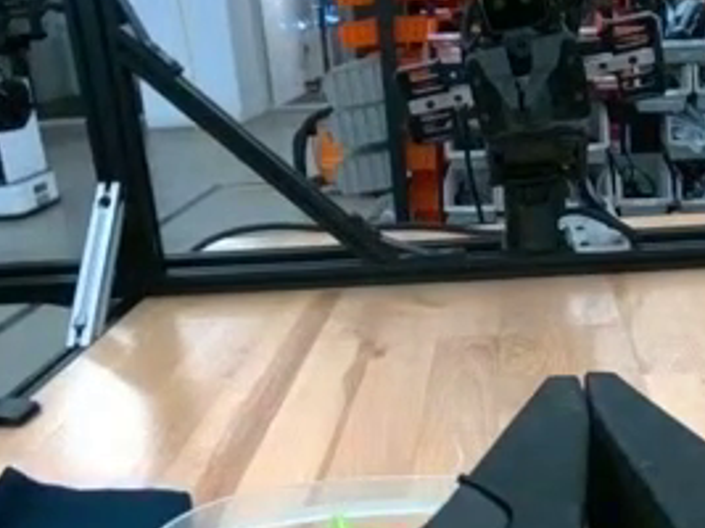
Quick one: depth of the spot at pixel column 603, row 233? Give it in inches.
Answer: The estimated depth of the spot at pixel column 603, row 233 from the camera is 29.5 in.
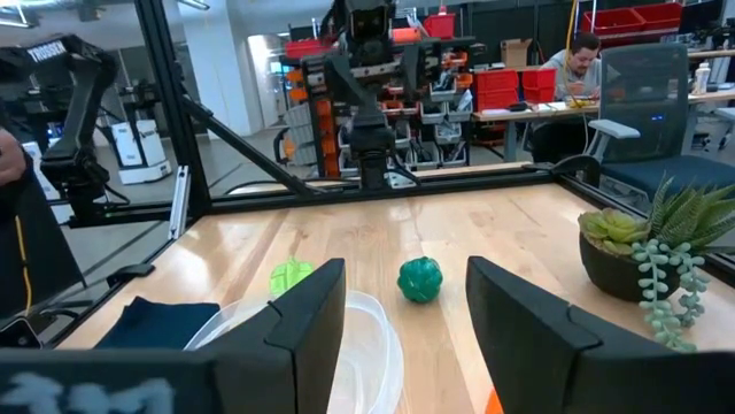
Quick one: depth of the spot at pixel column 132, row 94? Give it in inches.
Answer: The estimated depth of the spot at pixel column 132, row 94 from the camera is 147.0 in.
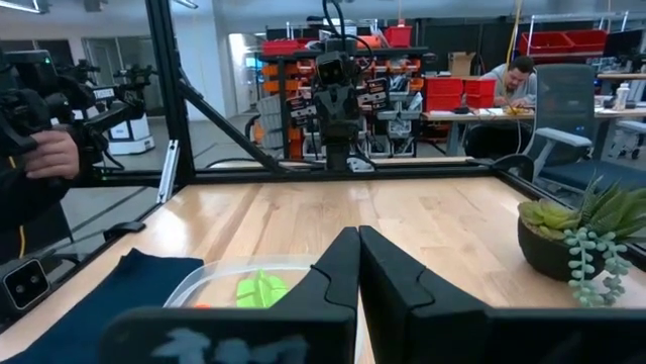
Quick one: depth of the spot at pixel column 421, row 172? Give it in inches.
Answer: The estimated depth of the spot at pixel column 421, row 172 from the camera is 29.5 in.
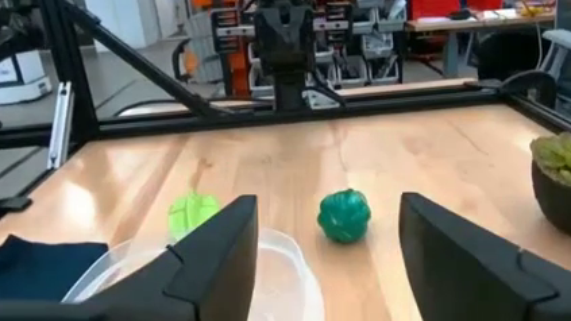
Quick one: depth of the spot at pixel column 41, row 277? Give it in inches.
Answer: The estimated depth of the spot at pixel column 41, row 277 from the camera is 15.0 in.
